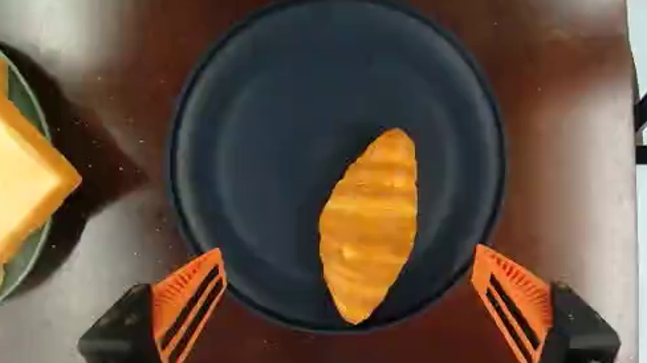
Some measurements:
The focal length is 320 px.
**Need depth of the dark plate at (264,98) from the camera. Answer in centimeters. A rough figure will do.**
The depth is 25 centimeters.

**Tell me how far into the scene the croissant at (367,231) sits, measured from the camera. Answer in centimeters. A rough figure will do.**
The depth is 21 centimeters.

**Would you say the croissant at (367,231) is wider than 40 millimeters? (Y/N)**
Y

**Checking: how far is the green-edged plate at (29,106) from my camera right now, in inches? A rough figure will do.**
The camera is 10 inches from the green-edged plate at (29,106).

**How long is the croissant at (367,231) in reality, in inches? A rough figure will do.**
Roughly 5 inches.

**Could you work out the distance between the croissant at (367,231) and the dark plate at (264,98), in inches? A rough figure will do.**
5 inches

